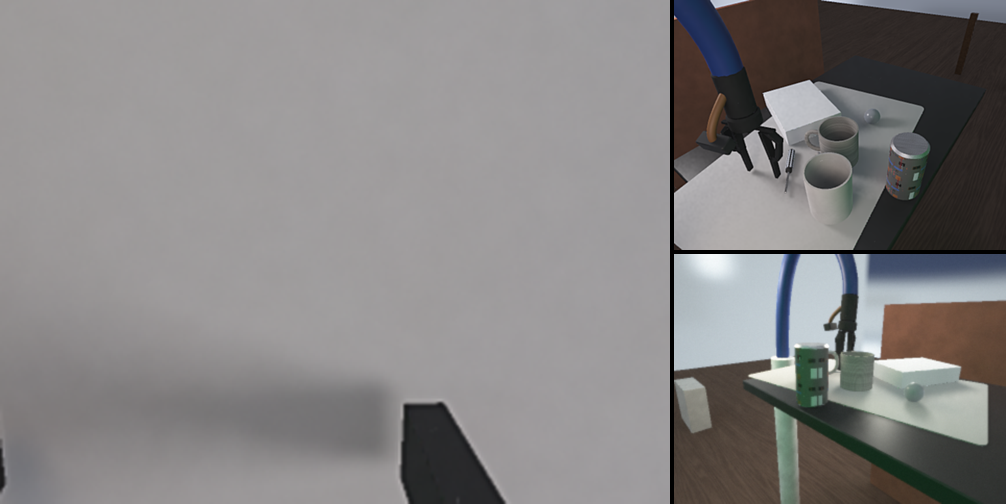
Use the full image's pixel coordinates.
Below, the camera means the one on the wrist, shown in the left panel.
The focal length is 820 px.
Looking at this photo, what's the depth of point (x=425, y=166)?
Answer:
13.1 cm
How far back from the lens is point (x=383, y=198)?
Answer:
13.2 cm
Estimate depth: point (x=214, y=242).
Answer:
13.2 cm
Could you tell me how far apart point (x=346, y=369) and point (x=390, y=314) really are?
Answer:
1.2 cm
